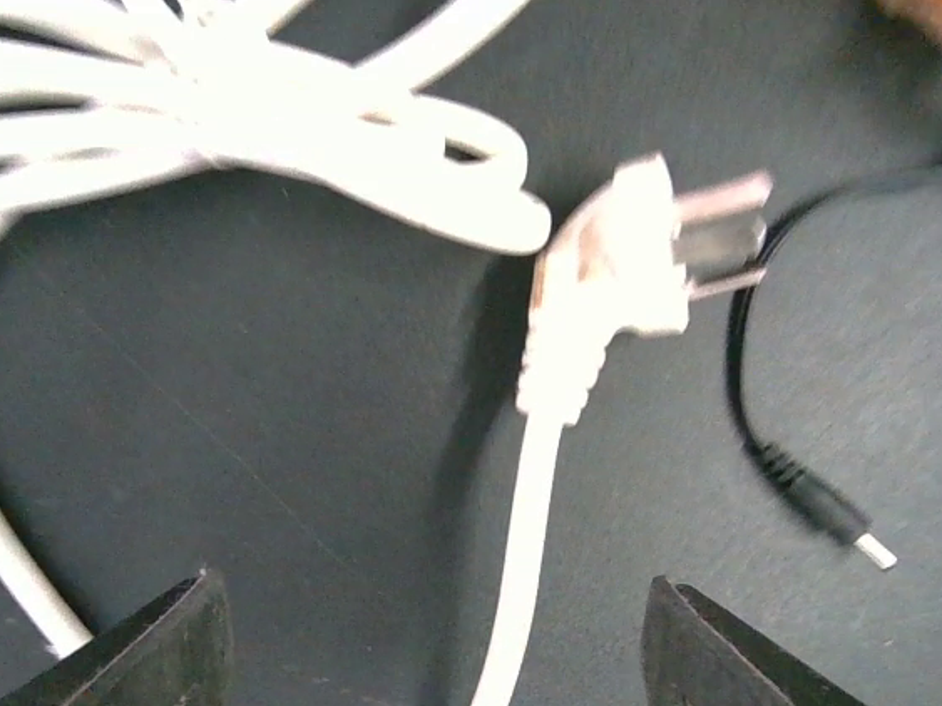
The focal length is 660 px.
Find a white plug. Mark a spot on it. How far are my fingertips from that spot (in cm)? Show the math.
Where the fingertips would meet: pixel (437, 620), depth ≈ 9.6 cm
White plug: pixel (611, 271), depth ≈ 12.5 cm
Ahead = object depth - fingertip depth = 12.5 - 9.6 = 2.9 cm
Right of the fingertips ≈ 3.3 cm
Down from the fingertips ≈ -5.6 cm
Straight-line distance = √(ahead² + right² + down²) = √(2.9² + 3.3² + (-5.6)²) = 7.1 cm
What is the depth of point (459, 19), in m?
0.126
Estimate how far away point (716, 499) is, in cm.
15.2
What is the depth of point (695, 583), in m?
0.153
